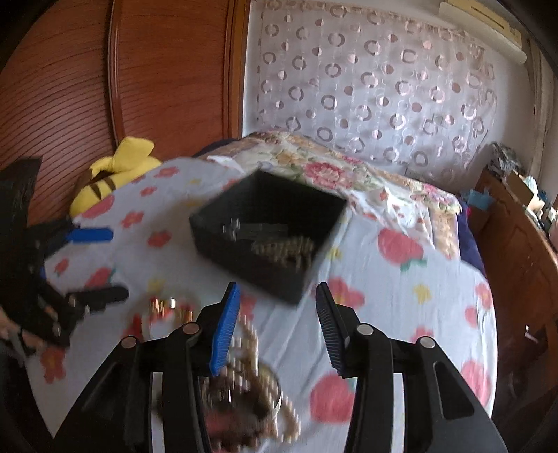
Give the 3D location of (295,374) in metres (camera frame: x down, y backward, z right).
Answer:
(0.115, -0.150, 0.014)

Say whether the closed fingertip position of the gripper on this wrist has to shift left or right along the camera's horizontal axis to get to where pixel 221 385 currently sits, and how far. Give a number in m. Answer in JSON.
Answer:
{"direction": "left", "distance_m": 0.043}

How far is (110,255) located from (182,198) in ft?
0.488

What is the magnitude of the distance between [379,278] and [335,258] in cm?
6.0

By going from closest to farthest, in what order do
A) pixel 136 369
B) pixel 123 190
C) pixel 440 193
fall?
pixel 136 369
pixel 123 190
pixel 440 193

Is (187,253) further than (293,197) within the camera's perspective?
No

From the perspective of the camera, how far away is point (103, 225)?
25.9 centimetres

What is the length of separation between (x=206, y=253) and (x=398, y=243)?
25.7 centimetres

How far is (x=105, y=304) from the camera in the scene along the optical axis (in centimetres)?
11.5

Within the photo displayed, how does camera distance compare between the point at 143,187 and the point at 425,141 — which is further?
the point at 425,141

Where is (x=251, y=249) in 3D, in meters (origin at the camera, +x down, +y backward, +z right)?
(0.012, -0.176, -0.022)

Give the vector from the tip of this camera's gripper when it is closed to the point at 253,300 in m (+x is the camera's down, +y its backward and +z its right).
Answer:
(0.027, -0.072, -0.025)

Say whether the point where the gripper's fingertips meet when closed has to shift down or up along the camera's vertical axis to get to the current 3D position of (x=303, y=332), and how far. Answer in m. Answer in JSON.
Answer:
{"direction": "down", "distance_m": 0.052}

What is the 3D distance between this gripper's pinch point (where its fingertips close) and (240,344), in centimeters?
7.7

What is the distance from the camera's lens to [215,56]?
833 millimetres

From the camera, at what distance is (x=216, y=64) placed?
87.3 centimetres

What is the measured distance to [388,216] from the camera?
78.3cm

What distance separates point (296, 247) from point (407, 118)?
1.904m

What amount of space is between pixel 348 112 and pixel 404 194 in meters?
1.121

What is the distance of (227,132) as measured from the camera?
4.100 feet

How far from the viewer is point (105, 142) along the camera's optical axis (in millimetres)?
587

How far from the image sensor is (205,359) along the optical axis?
6.3 cm

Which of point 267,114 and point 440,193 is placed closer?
point 440,193

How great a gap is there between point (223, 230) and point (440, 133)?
2.017m

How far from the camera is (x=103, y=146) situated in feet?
1.928

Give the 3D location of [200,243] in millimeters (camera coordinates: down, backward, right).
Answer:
(9, -208, -78)

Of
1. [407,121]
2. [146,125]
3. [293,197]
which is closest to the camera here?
[293,197]
